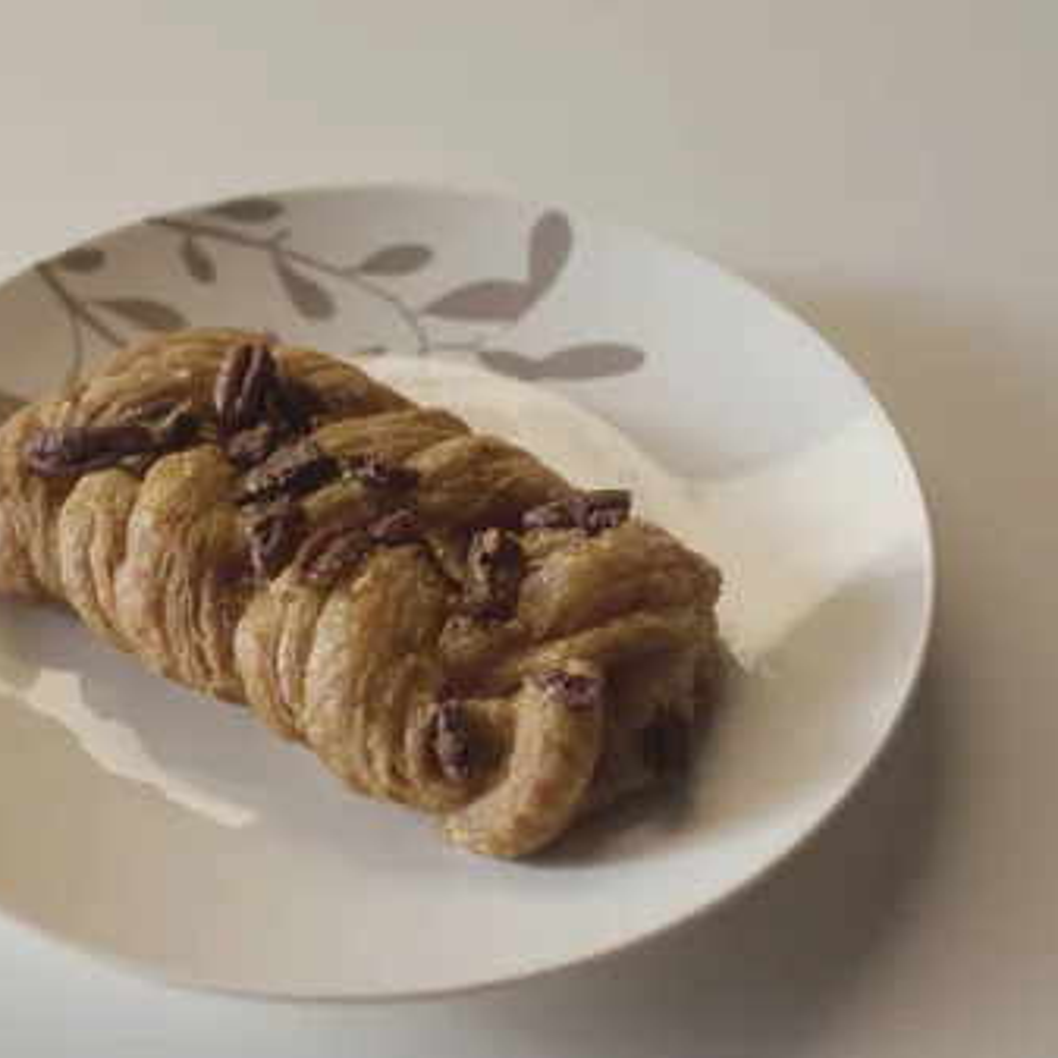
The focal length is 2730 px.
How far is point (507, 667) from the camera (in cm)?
43.4
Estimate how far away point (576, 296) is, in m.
0.525
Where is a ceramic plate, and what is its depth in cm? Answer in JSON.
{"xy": [205, 773], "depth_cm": 45.1}
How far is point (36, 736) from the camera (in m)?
0.458
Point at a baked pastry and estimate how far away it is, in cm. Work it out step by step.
Location: (359, 582)
Edges: (1, 431), (692, 720)
Apparent size = sqrt((692 - 1)^2 + (720 - 431)^2) = 749 px
True size: about 12.3 cm
Depth = focal length * true size / apparent size = 2730 * 12.3 / 749 = 44.8 cm
